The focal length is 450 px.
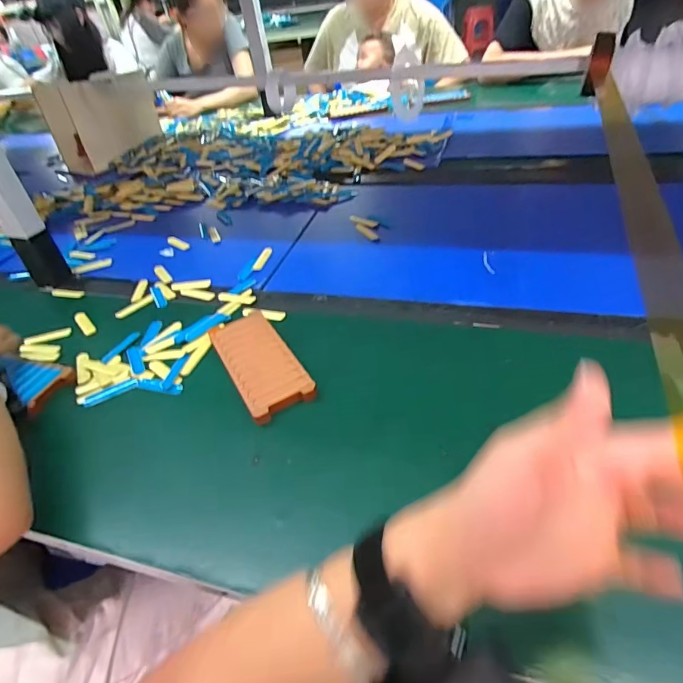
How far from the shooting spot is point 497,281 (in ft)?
2.025

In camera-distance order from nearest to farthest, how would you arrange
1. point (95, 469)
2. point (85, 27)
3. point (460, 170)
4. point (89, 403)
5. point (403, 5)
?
point (95, 469) → point (89, 403) → point (460, 170) → point (403, 5) → point (85, 27)

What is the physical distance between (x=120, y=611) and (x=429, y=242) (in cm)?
64.2

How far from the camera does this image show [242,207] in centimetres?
86.2

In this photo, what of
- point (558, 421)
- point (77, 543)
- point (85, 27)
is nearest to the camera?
point (558, 421)

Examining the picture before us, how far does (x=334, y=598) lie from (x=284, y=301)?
43.1 centimetres

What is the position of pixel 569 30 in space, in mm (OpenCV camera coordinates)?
(685, -934, 1342)

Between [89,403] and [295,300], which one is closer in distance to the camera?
[89,403]

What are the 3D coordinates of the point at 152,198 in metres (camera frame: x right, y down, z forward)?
(-0.394, -0.298, 0.932)

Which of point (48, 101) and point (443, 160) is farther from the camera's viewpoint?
point (48, 101)

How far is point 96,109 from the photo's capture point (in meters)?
1.080

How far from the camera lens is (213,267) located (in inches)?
27.84

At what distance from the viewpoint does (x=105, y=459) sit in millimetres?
464

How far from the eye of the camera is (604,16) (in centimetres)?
130.5

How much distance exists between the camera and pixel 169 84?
1.453 m

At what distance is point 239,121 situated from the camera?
128.8cm

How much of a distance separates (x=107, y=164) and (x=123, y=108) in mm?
152

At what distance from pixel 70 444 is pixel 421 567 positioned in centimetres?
42.1

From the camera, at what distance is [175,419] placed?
487mm

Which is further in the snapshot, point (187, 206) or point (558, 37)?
point (558, 37)

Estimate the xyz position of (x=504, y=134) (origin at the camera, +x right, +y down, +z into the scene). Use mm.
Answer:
(368, -468, 1009)

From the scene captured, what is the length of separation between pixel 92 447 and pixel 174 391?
10.0cm

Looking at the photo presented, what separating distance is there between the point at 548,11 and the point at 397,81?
0.893 metres
